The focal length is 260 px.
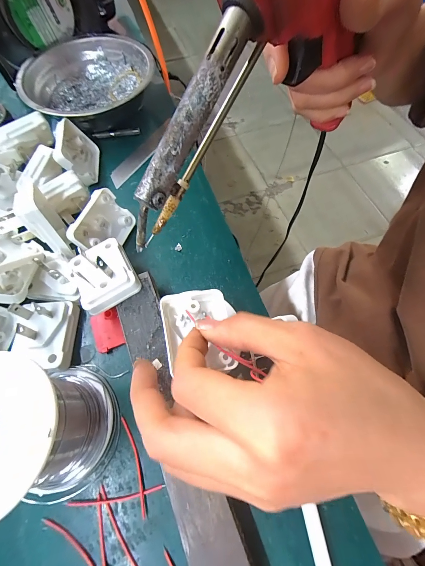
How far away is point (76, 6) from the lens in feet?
1.053

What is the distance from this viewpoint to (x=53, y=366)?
168mm

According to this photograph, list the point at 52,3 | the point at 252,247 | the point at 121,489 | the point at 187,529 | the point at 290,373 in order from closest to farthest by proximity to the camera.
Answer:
1. the point at 290,373
2. the point at 187,529
3. the point at 121,489
4. the point at 52,3
5. the point at 252,247

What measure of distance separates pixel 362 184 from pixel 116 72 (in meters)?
1.254

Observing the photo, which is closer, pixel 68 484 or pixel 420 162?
pixel 68 484

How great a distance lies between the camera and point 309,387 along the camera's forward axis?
0.095 meters

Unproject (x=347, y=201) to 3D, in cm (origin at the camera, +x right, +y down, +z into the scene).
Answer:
(61.0, -37.0, 118.7)

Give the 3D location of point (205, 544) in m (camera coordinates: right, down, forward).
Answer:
(-0.003, 0.125, 0.126)

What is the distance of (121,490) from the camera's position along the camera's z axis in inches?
5.94

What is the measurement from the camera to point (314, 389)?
0.094 metres

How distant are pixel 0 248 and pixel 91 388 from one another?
0.373 ft

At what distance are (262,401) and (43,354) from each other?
0.491 ft

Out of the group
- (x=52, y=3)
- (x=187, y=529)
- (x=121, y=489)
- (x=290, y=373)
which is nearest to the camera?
(x=290, y=373)

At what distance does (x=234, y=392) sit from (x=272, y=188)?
1.209m

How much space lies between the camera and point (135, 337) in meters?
0.165

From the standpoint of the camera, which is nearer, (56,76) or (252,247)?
(56,76)

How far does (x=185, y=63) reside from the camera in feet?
5.842

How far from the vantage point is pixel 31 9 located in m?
0.253

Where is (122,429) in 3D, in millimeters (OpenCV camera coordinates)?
(-56, 91, 163)

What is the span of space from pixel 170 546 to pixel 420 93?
1.542 feet

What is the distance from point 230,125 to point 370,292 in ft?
4.545

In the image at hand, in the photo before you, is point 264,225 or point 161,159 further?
point 264,225

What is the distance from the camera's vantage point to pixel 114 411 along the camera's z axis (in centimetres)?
16.7
